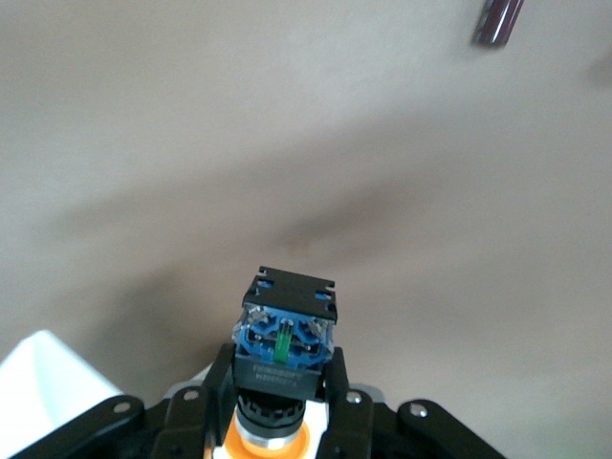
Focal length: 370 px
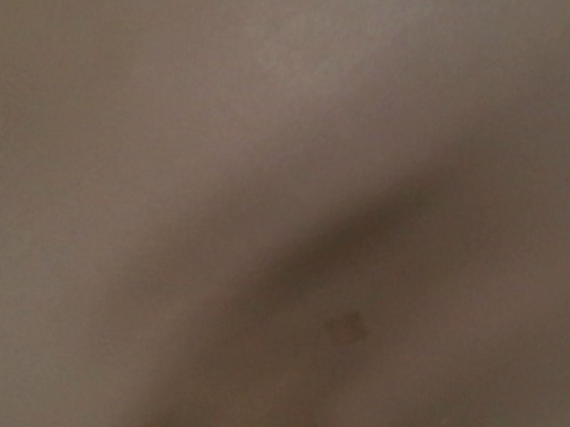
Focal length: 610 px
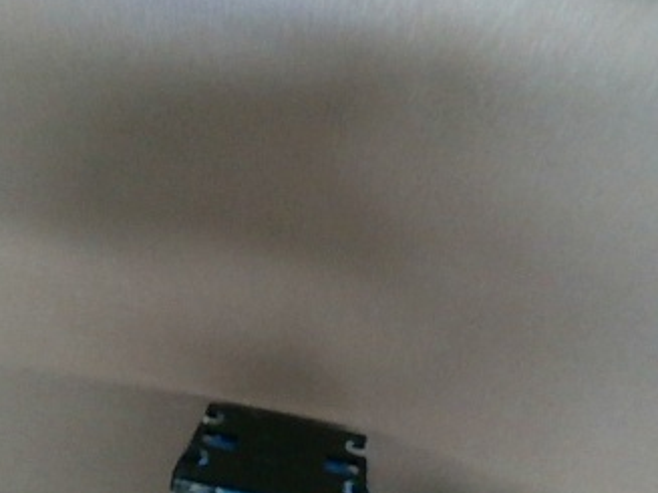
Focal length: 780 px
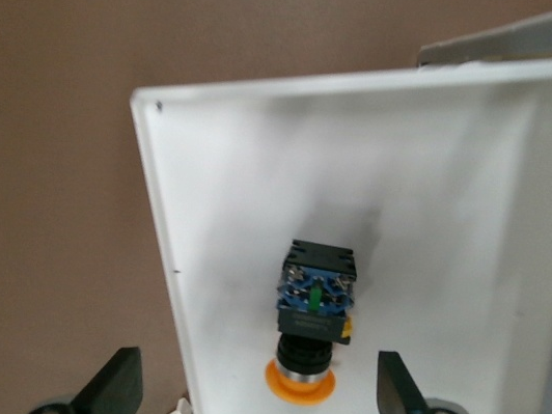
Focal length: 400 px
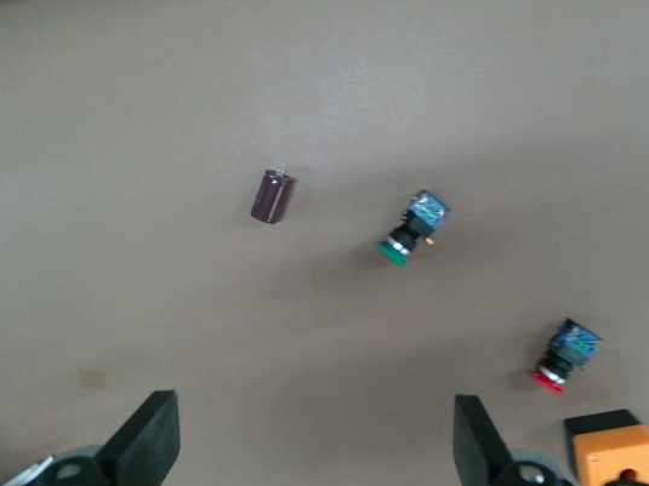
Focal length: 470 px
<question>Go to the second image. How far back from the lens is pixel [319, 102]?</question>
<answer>17.7 inches</answer>
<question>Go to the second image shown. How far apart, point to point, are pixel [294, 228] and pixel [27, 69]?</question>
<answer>9.0 inches</answer>
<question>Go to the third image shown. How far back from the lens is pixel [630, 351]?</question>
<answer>6.0 inches</answer>
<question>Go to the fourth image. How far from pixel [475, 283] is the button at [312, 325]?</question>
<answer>3.4 inches</answer>
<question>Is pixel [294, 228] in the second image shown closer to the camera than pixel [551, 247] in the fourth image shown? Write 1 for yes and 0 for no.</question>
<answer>0</answer>
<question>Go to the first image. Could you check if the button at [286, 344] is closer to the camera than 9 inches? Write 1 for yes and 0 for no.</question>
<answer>1</answer>
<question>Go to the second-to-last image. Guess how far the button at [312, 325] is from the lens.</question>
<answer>7.9 inches</answer>
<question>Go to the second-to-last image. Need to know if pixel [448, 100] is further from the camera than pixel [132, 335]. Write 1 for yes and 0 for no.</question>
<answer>0</answer>
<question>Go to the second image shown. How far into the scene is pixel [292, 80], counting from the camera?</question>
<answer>17.6 inches</answer>
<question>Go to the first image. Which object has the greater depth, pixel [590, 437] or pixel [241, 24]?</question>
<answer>pixel [590, 437]</answer>
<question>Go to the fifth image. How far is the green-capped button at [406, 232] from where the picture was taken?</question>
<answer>19.1 inches</answer>
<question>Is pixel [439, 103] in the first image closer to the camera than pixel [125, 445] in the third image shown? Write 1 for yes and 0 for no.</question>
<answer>0</answer>
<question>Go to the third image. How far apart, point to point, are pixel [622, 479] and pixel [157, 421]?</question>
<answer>3.8 inches</answer>
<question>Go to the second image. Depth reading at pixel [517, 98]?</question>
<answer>17.0 inches</answer>
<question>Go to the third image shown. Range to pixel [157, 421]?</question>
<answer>6.1 inches</answer>
